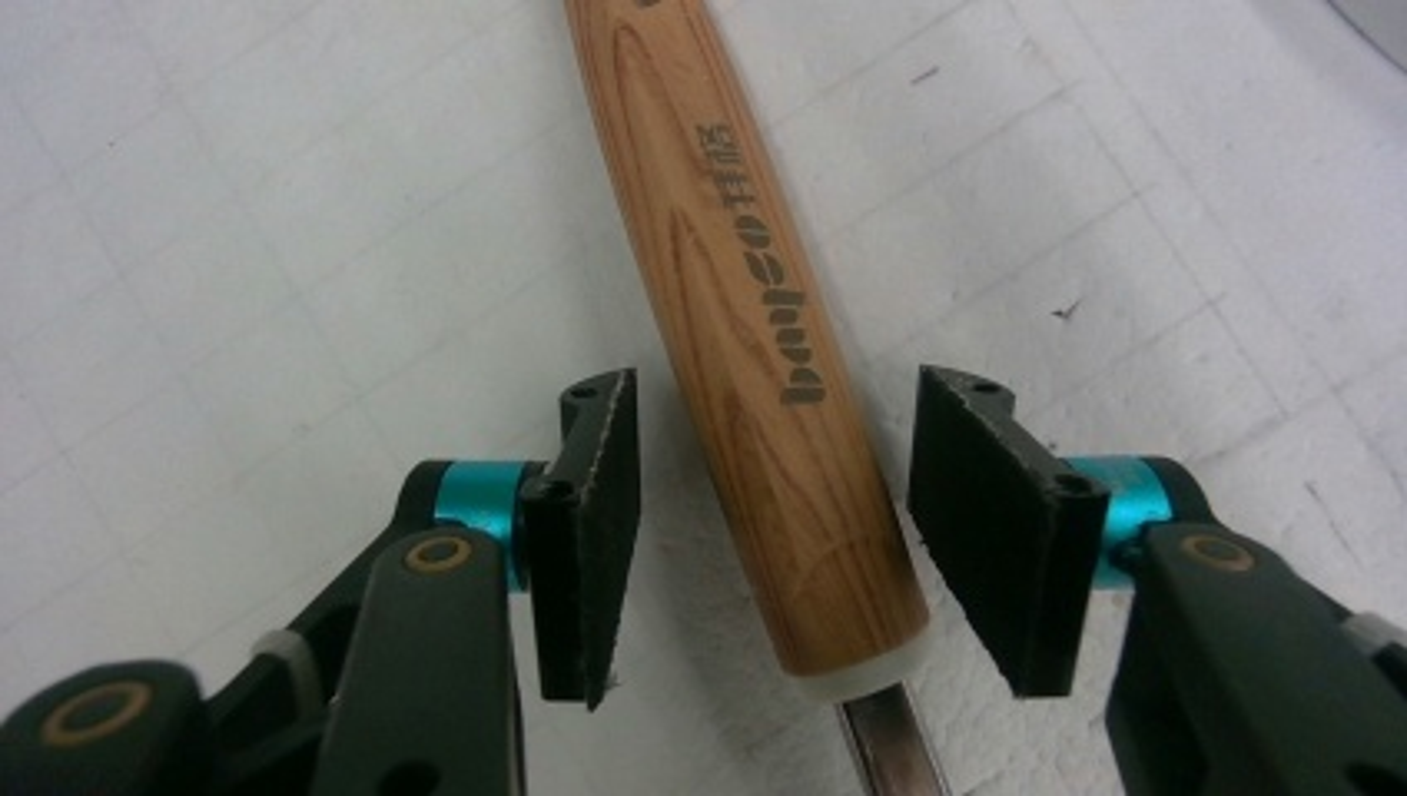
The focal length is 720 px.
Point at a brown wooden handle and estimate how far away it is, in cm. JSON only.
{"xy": [731, 283], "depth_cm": 9.0}
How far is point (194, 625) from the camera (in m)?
0.112
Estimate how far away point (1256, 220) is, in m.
0.102
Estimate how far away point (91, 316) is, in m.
0.115
